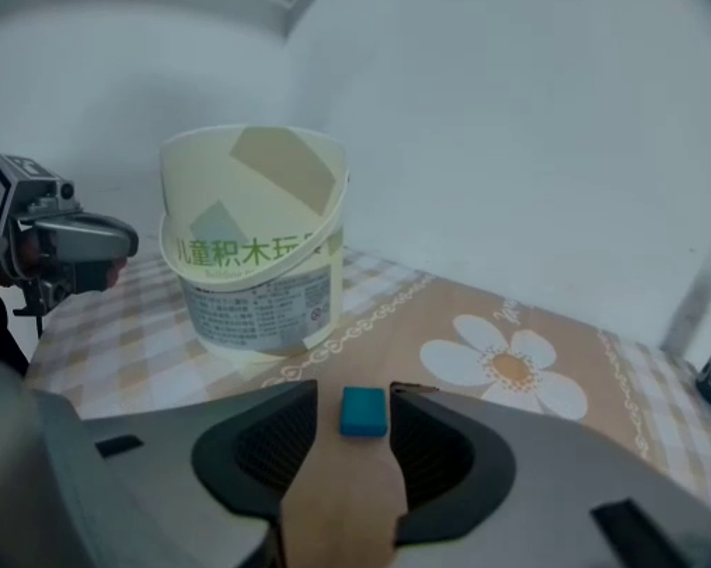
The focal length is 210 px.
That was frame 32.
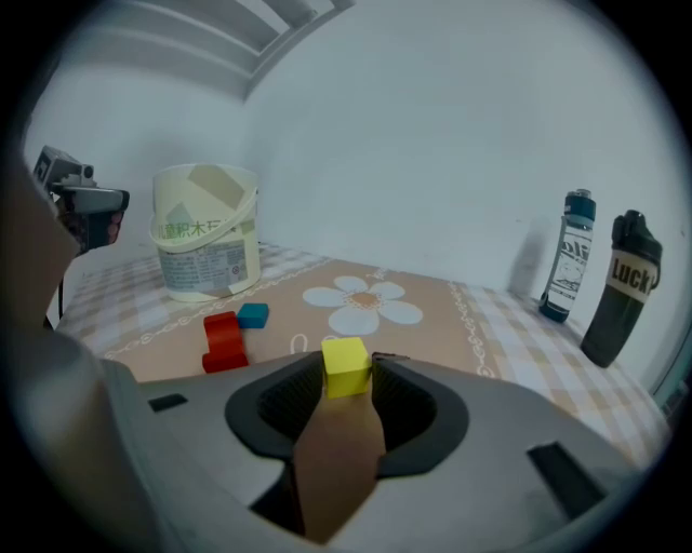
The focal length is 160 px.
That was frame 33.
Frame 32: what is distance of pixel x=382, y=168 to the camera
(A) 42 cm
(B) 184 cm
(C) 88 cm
(A)

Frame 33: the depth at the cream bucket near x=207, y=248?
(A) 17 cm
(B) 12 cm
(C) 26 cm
(A)

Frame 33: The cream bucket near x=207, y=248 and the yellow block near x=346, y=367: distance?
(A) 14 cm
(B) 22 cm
(B)

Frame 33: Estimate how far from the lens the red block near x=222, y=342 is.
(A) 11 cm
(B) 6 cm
(A)

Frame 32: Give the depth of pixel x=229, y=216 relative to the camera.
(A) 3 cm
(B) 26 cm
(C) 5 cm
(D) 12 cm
(D)

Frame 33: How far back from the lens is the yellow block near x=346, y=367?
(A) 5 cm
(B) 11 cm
(B)

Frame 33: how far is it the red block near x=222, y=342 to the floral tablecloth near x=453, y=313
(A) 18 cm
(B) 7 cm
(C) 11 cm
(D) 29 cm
(D)

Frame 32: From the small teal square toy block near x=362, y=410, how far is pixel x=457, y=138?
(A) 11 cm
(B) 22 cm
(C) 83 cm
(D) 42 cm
(D)

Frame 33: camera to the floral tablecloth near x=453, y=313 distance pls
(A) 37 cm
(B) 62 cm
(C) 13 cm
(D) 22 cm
(D)

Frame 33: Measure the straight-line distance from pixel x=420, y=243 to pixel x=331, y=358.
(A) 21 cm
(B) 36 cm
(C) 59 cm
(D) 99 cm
(B)

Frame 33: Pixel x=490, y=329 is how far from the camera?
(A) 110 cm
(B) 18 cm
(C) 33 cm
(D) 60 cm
(B)

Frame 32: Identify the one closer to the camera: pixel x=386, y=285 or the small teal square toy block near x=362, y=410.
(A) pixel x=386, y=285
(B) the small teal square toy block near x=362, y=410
(B)

